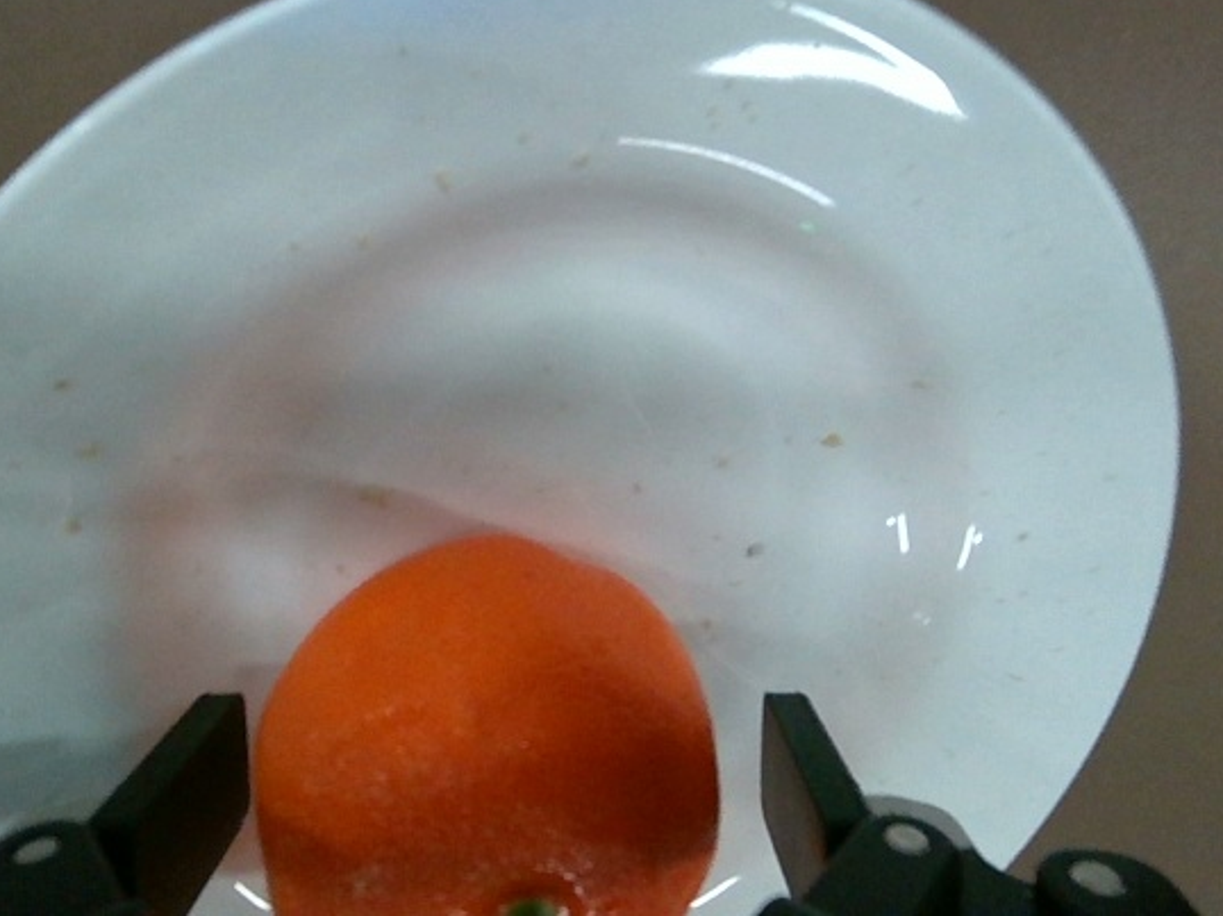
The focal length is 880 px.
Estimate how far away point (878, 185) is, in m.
0.15
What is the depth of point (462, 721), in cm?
12.7
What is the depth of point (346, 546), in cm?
15.9
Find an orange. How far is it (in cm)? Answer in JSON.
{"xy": [487, 733], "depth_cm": 12.6}
